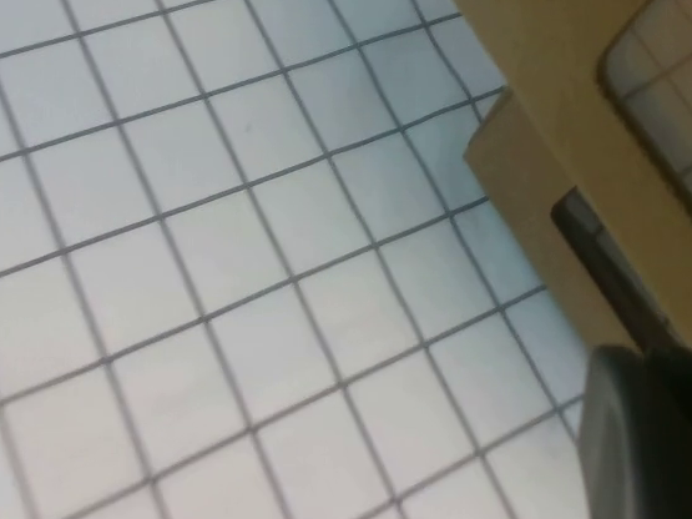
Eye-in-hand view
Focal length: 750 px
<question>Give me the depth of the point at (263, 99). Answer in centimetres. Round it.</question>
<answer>37 cm</answer>
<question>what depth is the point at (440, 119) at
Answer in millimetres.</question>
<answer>380 mm</answer>
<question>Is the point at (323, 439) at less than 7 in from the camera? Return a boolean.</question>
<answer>False</answer>
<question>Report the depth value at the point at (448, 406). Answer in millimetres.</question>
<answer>322 mm</answer>
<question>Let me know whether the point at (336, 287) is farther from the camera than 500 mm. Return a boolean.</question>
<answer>False</answer>
